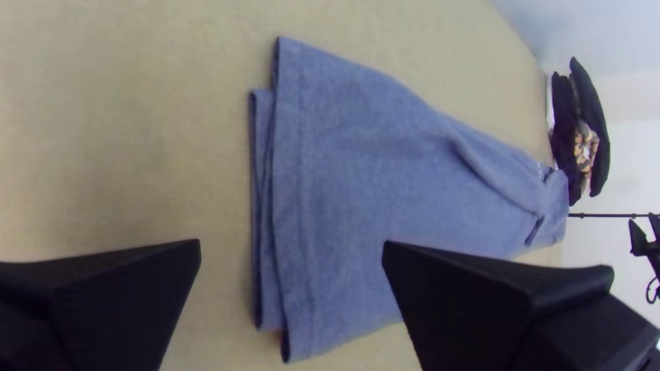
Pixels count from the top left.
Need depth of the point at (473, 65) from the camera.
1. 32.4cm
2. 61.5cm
1. 32.4cm
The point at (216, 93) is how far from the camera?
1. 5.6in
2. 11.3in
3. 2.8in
1. 5.6in
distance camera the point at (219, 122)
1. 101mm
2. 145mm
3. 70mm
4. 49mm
2. 145mm
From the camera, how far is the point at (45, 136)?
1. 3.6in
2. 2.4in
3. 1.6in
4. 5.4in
1. 3.6in
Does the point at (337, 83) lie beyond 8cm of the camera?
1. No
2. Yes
2. Yes
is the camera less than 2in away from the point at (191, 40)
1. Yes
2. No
2. No
